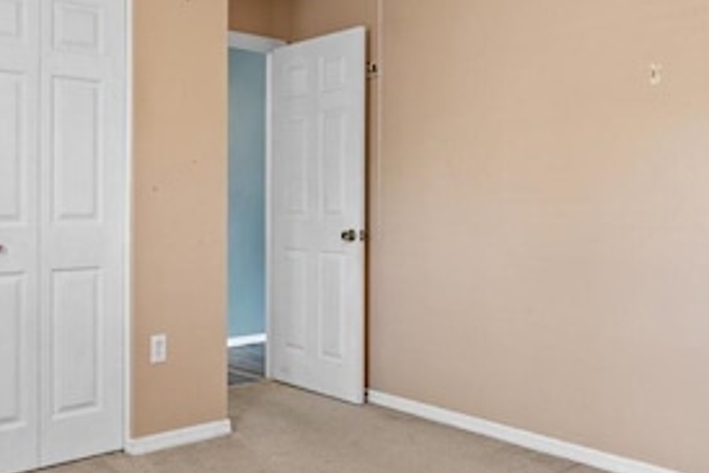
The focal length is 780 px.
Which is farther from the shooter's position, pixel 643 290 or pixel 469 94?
pixel 469 94

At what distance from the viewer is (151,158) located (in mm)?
3298

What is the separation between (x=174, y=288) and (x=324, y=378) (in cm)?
128

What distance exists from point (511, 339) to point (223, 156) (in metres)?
1.56

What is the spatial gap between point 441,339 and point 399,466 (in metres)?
0.85

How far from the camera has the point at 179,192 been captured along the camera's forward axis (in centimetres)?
340

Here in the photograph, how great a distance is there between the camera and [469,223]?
3744 mm

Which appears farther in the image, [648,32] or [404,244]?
[404,244]

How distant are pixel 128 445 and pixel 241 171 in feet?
10.3

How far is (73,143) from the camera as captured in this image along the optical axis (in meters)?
3.06

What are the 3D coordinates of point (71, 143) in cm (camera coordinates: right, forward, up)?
(-115, 305, 37)

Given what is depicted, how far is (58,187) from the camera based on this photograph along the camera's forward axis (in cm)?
303

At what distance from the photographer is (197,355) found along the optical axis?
3482 mm

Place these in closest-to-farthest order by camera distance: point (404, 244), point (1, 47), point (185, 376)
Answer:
point (1, 47) → point (185, 376) → point (404, 244)

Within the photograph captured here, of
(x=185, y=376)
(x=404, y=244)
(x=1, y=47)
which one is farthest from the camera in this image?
(x=404, y=244)

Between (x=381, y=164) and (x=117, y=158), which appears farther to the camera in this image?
(x=381, y=164)

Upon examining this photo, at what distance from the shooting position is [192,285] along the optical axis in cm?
347

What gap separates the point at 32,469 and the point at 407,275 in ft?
6.60

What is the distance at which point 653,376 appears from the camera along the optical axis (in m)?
3.09

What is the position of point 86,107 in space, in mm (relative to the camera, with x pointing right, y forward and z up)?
(-1094, 3087, 526)

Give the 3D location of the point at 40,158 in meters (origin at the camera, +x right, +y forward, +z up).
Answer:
(-1.24, 2.96, 0.30)

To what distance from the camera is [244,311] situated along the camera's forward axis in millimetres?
6081

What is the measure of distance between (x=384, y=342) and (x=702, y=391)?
165 centimetres
